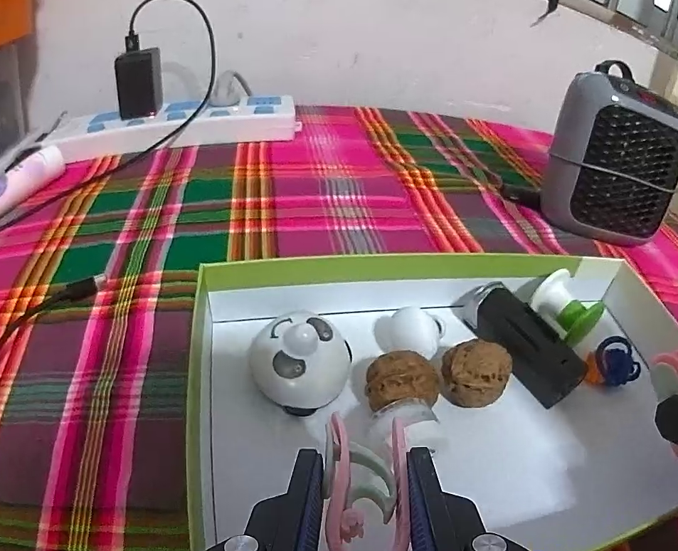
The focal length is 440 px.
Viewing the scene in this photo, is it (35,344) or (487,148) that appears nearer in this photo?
(35,344)

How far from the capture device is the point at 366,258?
0.199m

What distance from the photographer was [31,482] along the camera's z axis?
131 mm

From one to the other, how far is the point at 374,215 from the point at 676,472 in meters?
0.243

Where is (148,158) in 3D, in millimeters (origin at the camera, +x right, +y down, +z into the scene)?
(-171, -111, 362)

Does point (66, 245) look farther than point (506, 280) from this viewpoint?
Yes

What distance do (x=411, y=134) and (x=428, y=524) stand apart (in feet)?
1.393

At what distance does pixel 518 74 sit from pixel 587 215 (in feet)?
1.163

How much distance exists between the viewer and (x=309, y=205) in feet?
0.992

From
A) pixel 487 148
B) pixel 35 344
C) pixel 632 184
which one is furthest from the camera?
pixel 487 148

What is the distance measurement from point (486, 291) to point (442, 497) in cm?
13.8

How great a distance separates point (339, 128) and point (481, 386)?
34.4 centimetres

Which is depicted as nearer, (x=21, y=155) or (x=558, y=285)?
(x=558, y=285)

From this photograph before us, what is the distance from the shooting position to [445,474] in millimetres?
152

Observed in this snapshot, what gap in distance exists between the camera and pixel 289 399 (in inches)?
6.41

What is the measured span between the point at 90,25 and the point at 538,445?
2.028 ft

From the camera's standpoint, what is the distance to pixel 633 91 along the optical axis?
0.802 ft

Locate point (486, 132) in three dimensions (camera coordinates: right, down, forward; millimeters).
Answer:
(176, -182, 500)

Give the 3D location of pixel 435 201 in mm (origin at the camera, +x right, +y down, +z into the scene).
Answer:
(72, -58, 327)

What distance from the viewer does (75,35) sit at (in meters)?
0.423

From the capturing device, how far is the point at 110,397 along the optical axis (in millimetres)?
168

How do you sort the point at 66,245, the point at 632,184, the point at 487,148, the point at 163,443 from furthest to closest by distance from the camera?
the point at 487,148
the point at 632,184
the point at 66,245
the point at 163,443

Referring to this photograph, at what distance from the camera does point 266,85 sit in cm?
52.0
